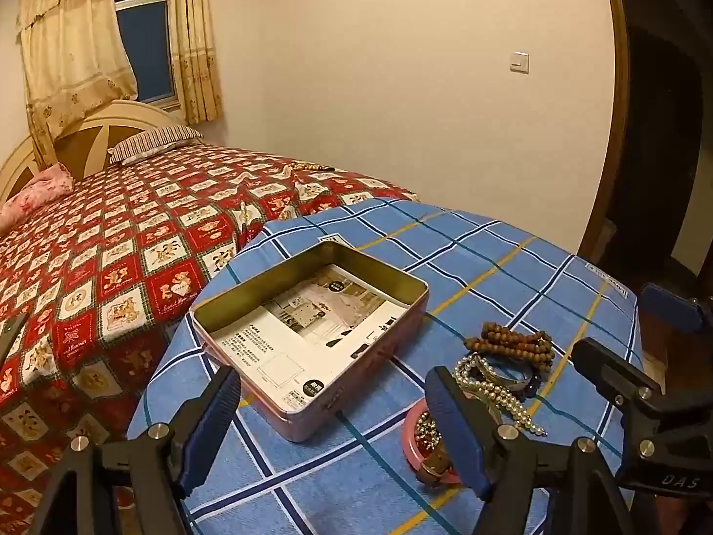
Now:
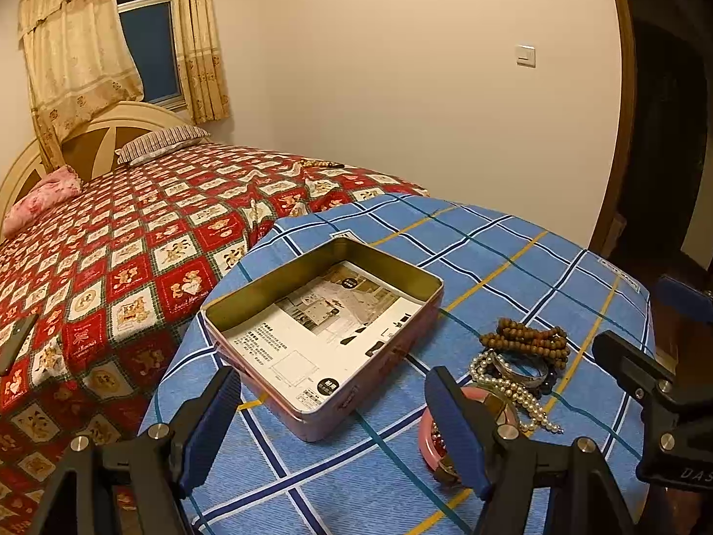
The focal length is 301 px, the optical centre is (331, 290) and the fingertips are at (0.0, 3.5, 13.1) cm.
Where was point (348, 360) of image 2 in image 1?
[334, 362]
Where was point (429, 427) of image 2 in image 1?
[413, 429]
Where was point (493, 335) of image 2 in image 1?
[477, 339]
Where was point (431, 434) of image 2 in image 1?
[414, 435]
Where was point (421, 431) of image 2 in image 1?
[404, 432]
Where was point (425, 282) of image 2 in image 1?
[410, 286]
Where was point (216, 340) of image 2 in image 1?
[204, 341]
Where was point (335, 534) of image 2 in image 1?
[320, 533]
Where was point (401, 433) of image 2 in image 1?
[385, 434]
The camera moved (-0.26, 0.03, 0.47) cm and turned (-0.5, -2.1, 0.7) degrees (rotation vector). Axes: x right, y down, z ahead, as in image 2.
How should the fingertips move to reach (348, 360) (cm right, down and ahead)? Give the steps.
Match in image 1: (334, 362)
Lens distortion: small
Without the rotation = (334, 362) rotated by (0.5, 2.1, -0.7) degrees = (346, 359)
Disparity in x = 346 - 348 = -2 px, too small to triangulate
Estimated depth ~ 27.1 cm
Right of the camera = (x - centre x) * depth / focal length = (348 - 331) * 27.1 / 301 = 1.5 cm
Down from the camera = (y - centre y) * depth / focal length = (360 - 290) * 27.1 / 301 = 6.3 cm
Offset = (right, down, depth) - fingertips = (1.5, 6.3, 27.1) - (0.0, 3.5, 13.1) = (1.5, 2.8, 14.0) cm
Would the fingertips close on that exact spot? no
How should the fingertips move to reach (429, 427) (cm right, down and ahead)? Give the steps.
Match in image 1: (413, 429)
Lens distortion: too large to triangulate
Estimated depth ~ 19.2 cm
Right of the camera ~ 7.1 cm
Down from the camera ~ 9.9 cm
Offset = (right, down, depth) - fingertips = (7.1, 9.9, 19.2) - (0.0, 3.5, 13.1) = (7.1, 6.4, 6.1) cm
Would the fingertips close on that exact spot? no
